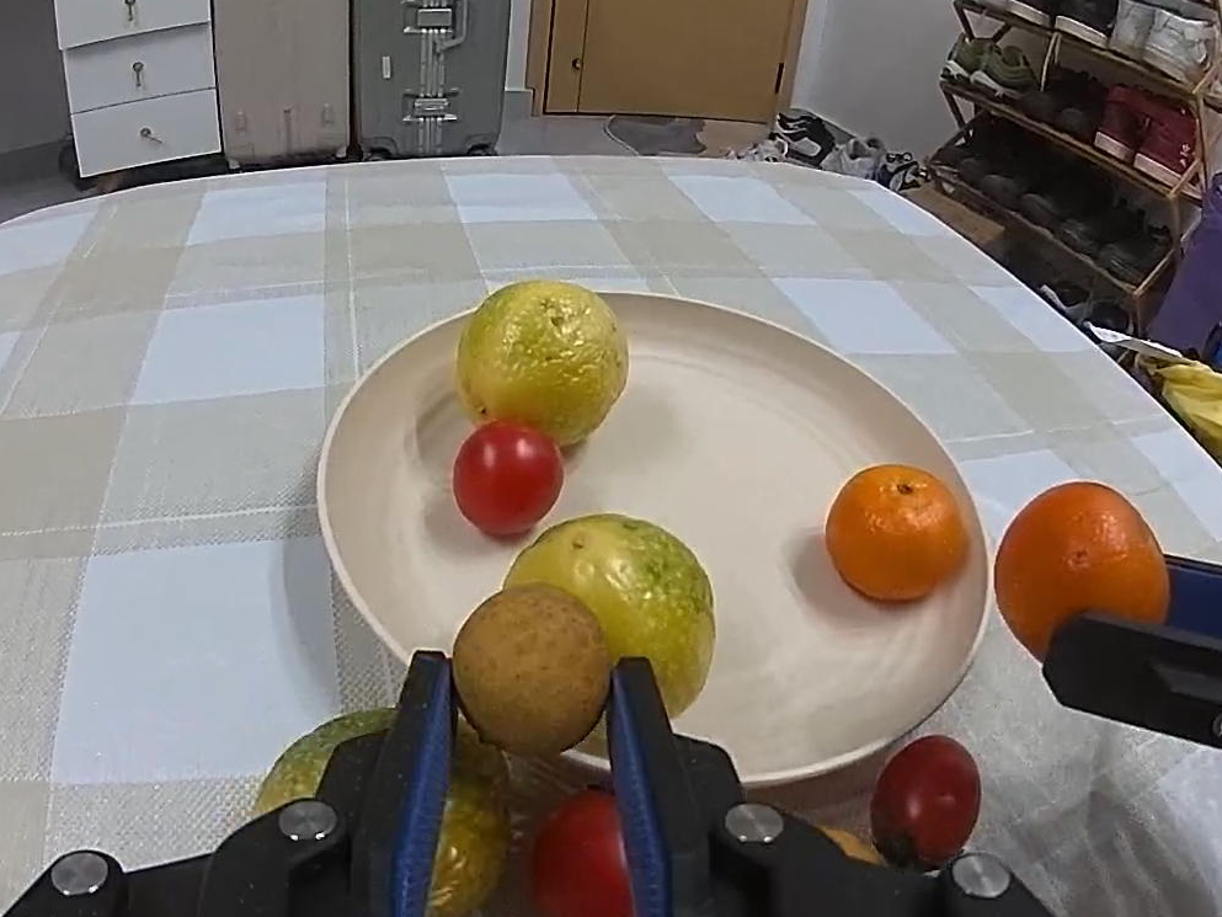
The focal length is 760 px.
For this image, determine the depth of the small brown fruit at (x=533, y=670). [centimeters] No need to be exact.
12 centimeters.
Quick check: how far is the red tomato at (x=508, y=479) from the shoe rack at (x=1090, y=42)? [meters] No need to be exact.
2.03 meters.
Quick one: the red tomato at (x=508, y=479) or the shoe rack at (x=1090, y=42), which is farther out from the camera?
The shoe rack.
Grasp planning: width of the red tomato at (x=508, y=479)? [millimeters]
37 millimeters.
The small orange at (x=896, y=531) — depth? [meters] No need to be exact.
0.23 meters.
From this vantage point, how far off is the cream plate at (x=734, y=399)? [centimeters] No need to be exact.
33 centimeters.
